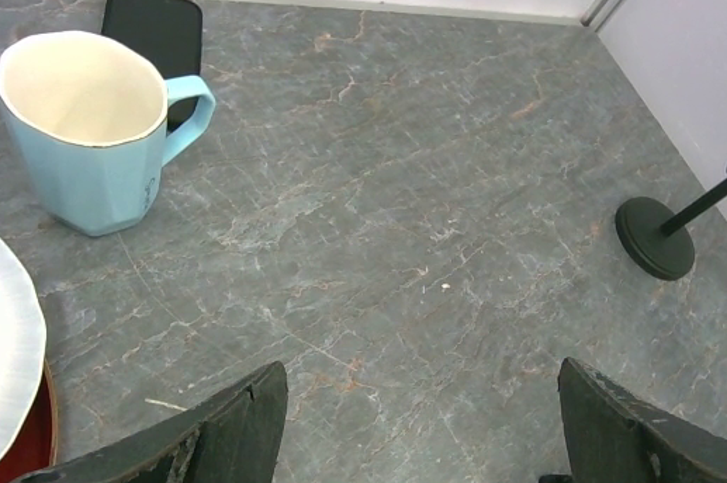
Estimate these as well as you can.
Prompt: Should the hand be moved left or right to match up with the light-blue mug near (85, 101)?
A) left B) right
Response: A) left

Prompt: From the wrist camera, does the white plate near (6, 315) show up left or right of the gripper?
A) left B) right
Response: A) left

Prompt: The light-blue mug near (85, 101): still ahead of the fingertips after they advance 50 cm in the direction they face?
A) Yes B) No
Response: B) No

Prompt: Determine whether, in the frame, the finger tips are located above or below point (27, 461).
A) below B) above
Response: B) above

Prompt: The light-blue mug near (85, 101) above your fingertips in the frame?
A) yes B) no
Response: A) yes

